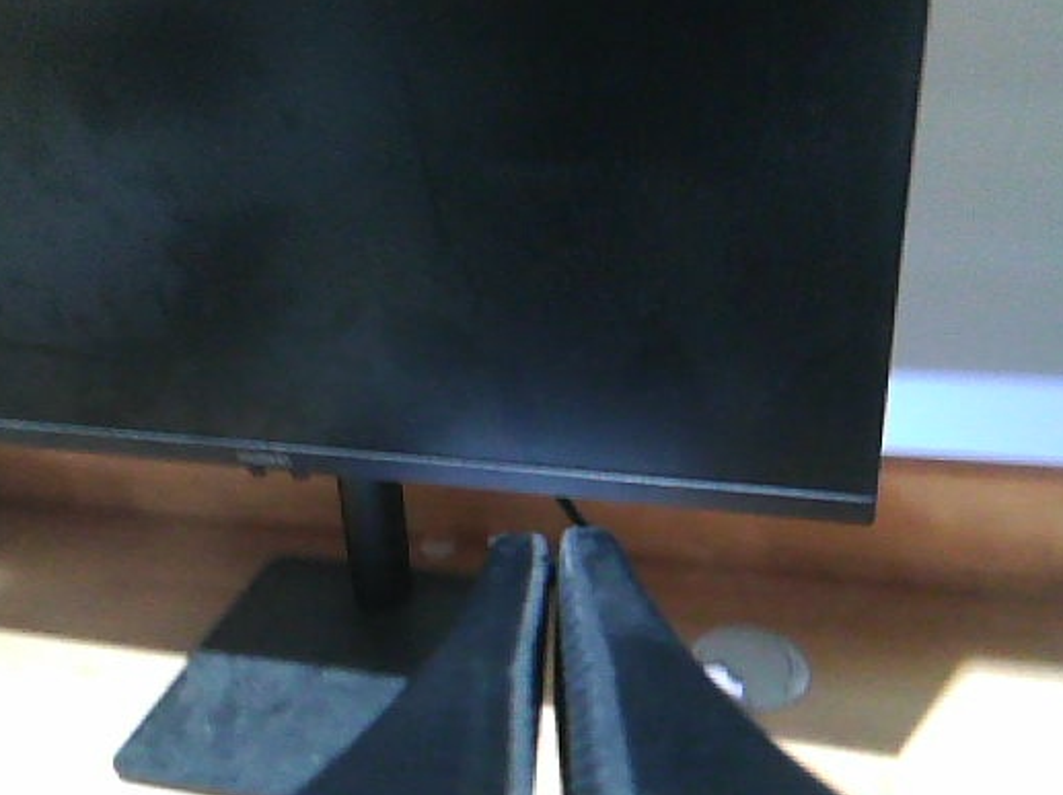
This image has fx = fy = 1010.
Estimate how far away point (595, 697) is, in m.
0.084
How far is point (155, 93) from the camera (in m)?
0.434
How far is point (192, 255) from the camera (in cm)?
46.4
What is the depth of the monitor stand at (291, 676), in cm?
55.2
